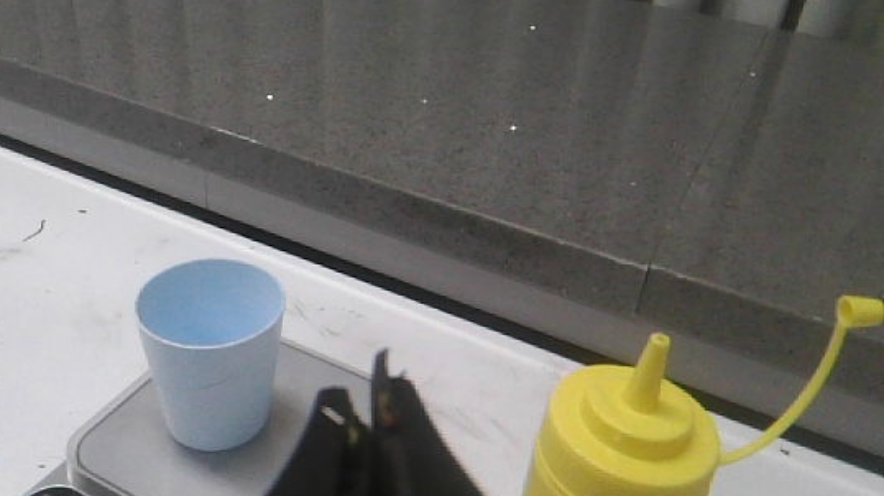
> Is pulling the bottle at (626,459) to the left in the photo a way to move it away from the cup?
no
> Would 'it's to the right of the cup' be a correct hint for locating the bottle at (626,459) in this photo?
yes
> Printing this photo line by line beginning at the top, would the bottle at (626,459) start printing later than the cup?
yes
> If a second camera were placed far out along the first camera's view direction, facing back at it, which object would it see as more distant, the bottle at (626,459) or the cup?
the bottle
